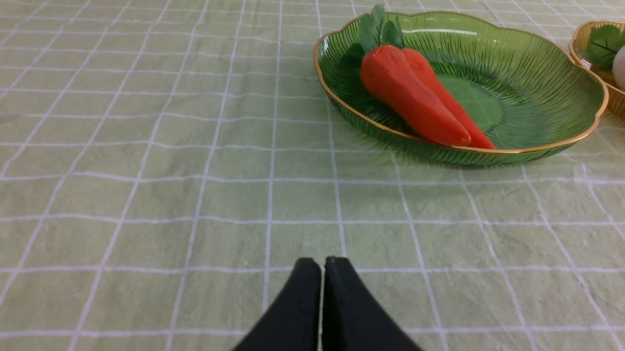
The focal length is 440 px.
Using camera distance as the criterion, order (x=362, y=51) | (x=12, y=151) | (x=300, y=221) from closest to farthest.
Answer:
(x=300, y=221) < (x=12, y=151) < (x=362, y=51)

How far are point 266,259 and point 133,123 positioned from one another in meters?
0.180

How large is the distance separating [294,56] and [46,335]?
344 millimetres

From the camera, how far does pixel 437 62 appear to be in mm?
465

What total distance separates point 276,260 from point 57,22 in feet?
1.364

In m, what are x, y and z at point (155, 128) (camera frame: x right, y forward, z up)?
(-0.129, 0.359, 0.043)

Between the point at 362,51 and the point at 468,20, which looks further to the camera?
the point at 468,20

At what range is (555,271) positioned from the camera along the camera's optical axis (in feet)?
0.902

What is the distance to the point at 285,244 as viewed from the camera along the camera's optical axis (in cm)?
27.8

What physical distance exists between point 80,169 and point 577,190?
365 millimetres

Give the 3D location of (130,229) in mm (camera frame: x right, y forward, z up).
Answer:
(-116, 279, -31)

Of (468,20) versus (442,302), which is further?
(468,20)

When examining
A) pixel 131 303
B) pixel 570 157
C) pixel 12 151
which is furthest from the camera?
pixel 570 157

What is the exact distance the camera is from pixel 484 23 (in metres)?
0.465

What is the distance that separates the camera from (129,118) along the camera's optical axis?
368mm

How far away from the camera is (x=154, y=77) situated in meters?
0.420

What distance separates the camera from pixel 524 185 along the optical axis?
33.3 centimetres

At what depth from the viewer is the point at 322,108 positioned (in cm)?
39.9

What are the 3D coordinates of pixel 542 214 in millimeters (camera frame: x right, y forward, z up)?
(161, 312, -23)

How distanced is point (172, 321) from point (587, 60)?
1.577 feet

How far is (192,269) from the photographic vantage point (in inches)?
10.21

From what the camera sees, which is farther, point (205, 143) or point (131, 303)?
point (205, 143)

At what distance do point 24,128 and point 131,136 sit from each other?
0.275 ft
